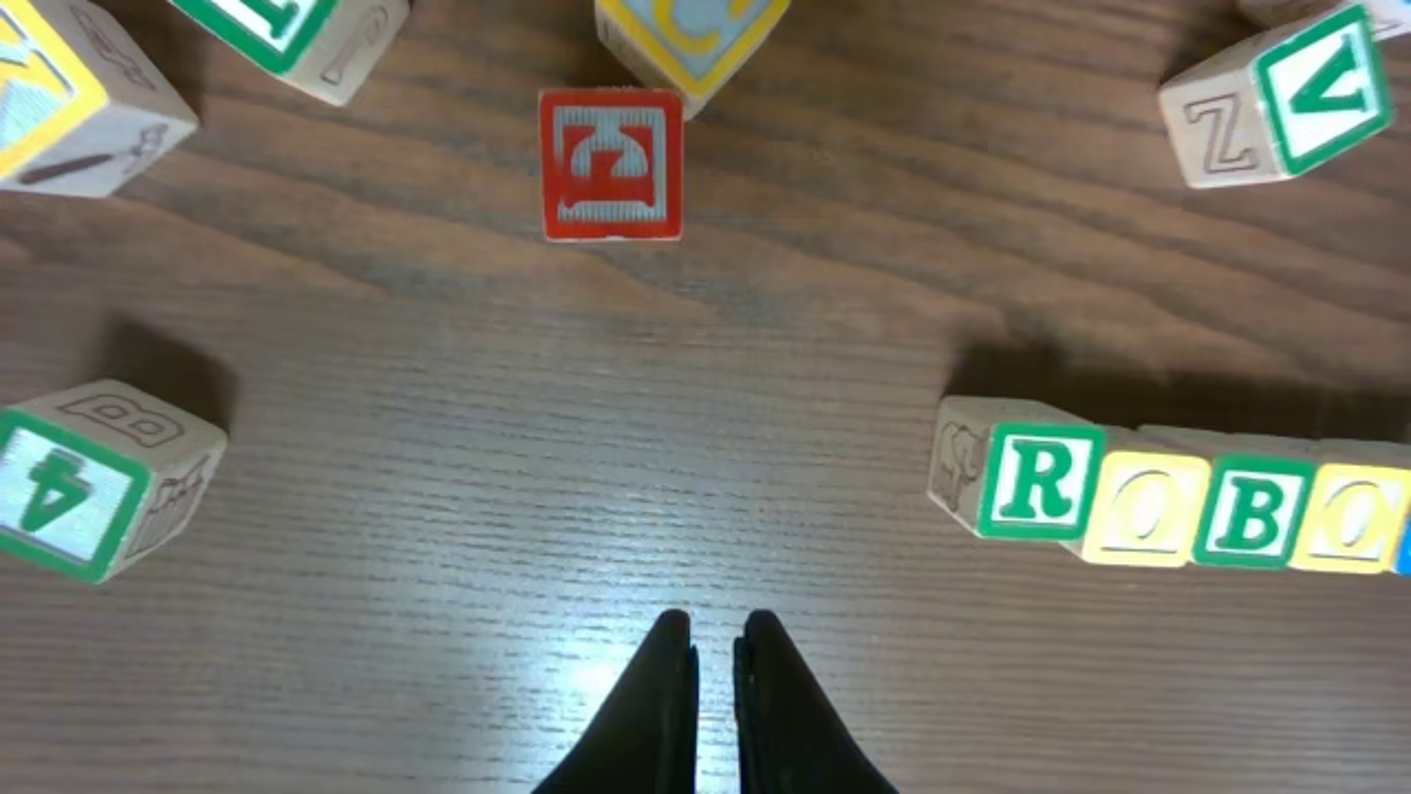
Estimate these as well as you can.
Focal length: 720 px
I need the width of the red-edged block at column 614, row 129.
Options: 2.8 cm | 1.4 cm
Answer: 2.8 cm
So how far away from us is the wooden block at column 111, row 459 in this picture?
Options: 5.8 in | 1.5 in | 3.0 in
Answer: 5.8 in
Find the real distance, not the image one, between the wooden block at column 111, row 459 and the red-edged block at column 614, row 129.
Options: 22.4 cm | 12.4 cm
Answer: 12.4 cm
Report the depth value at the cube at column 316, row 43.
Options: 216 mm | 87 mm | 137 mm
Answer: 137 mm
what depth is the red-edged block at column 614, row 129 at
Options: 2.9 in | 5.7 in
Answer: 5.7 in
